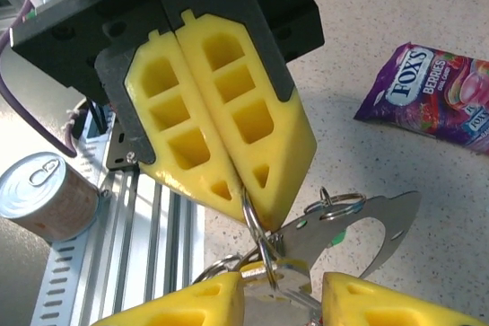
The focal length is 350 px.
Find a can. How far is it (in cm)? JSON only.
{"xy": [39, 194], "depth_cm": 32.9}
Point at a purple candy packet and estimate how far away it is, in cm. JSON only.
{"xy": [460, 100], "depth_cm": 37.4}
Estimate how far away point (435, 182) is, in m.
0.357
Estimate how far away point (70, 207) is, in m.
0.344
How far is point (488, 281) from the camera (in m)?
0.299
